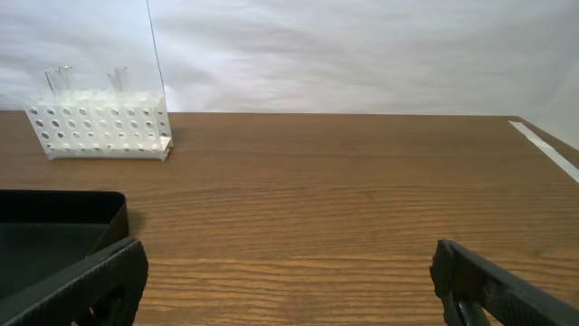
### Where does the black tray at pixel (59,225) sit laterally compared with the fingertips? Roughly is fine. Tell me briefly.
Roughly 26 centimetres left for the black tray.

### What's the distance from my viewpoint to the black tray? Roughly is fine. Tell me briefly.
The depth is 33 centimetres.

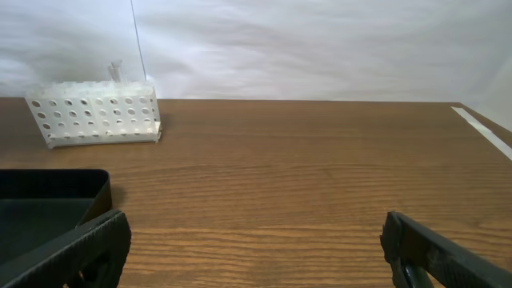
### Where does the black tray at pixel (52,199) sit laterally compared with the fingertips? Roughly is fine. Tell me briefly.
Roughly 26 centimetres left for the black tray.

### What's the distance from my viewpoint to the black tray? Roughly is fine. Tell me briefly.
The depth is 33 centimetres.

